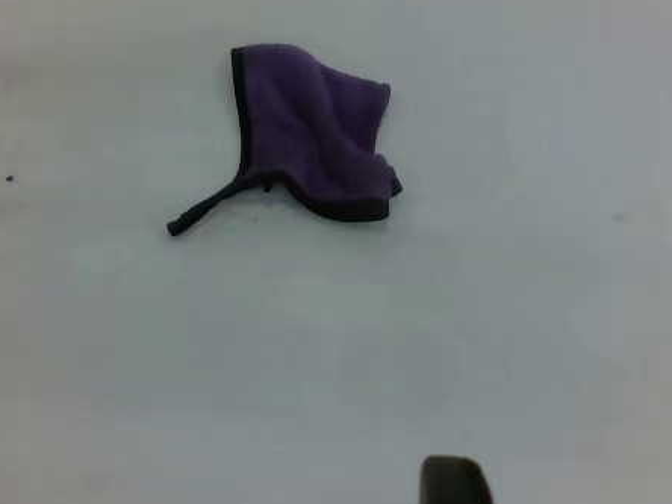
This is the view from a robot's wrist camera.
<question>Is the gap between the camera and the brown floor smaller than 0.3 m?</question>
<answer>I can't tell, because I don't see any brown floor.</answer>
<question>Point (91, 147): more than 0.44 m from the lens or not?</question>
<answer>yes</answer>
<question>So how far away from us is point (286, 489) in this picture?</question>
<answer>0.469 m</answer>
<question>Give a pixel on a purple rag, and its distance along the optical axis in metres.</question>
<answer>(312, 133), 0.573 m</answer>
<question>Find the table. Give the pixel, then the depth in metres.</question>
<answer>(280, 398), 0.494 m</answer>
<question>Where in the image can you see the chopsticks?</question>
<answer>No chopsticks in view, so I can't say.</answer>
